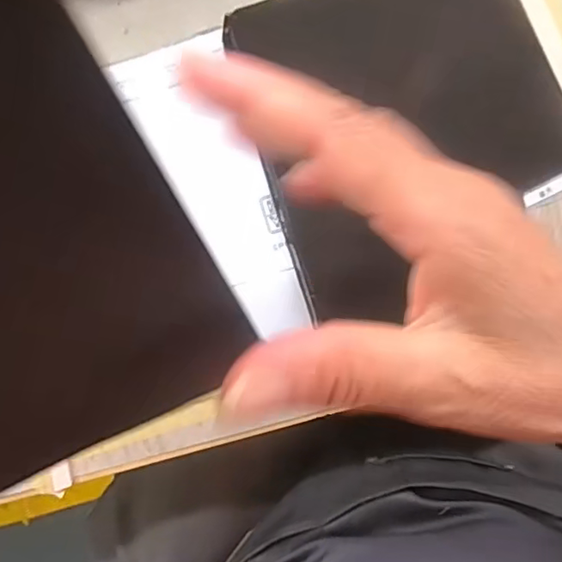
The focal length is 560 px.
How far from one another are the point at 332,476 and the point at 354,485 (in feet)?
0.064

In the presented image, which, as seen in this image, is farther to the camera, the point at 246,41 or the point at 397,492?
the point at 397,492

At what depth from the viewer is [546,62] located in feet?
0.822

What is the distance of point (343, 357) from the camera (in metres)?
0.136

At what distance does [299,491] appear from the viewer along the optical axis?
1.217ft

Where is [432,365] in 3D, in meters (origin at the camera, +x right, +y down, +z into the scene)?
(0.039, 0.022, 0.139)

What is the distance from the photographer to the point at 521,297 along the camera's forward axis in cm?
13.8

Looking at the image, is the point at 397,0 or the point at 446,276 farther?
the point at 397,0

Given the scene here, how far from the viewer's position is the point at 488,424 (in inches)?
5.65

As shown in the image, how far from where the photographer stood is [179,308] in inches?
5.30

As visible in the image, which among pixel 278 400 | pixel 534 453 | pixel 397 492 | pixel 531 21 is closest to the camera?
pixel 278 400

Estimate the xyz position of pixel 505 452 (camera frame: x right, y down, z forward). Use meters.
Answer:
(0.165, 0.126, 0.386)

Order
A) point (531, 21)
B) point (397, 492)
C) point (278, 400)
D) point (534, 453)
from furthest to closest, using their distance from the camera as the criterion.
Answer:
point (534, 453) > point (397, 492) > point (531, 21) > point (278, 400)

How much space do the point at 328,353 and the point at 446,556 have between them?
0.718ft

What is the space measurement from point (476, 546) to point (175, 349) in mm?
235

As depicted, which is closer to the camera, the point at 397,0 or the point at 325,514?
the point at 397,0

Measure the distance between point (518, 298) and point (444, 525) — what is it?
22.2cm

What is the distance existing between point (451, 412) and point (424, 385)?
1.1 cm

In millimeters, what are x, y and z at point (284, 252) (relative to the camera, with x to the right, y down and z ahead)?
(3, -14, 285)

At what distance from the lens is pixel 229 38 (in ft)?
0.922

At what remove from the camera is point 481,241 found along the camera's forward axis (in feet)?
0.441

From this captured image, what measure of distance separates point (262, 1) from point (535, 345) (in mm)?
219

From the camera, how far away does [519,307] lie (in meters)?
0.138
